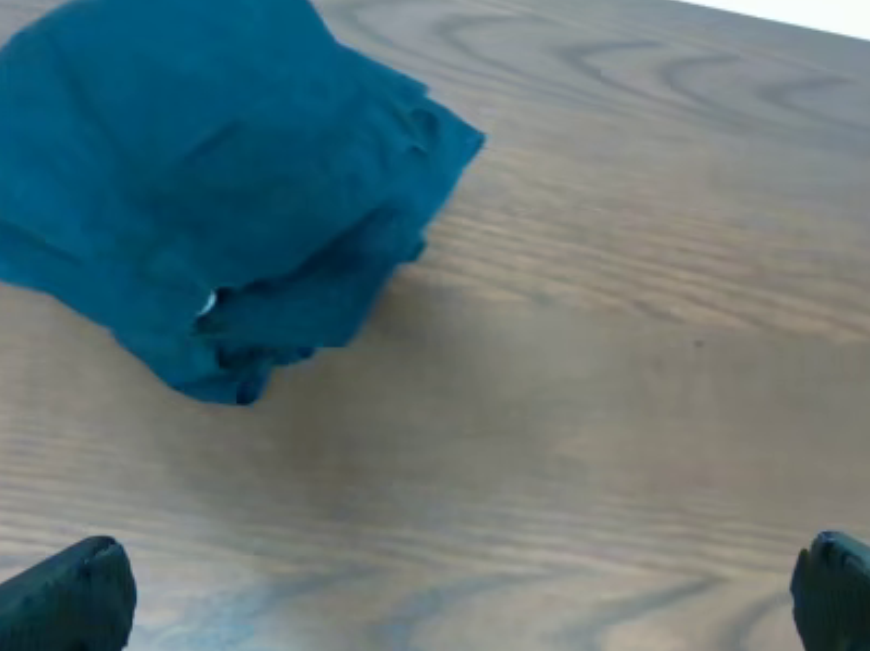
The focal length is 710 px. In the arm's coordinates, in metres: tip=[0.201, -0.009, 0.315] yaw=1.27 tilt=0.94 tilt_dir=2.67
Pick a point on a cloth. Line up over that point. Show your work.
Cloth: at (181, 159)
Where the gripper would land: (327, 644)
Error right in the picture ≈ -0.112 m
Error up in the picture ≈ 0.251 m
Picture right, in the arm's axes = (cos(yaw), sin(yaw)) = (cos(1.27), sin(1.27)) = (0.296, 0.955)
Picture up, in the arm's axes = (-sin(yaw), cos(yaw)) = (-0.955, 0.296)
Move = error right × picture right + error up × picture up = -0.112 × (0.296, 0.955) + 0.251 × (-0.955, 0.296) = (-0.273, -0.033) m
Goal = tip + move = (0.201, -0.009) + (-0.273, -0.033) = (-0.072, -0.042) m
Length of the move = √((-0.273)² + (-0.033)²) = 0.275 m
Already lined up (within 0.02 m)? 0.275 ≥ 0.02, so no
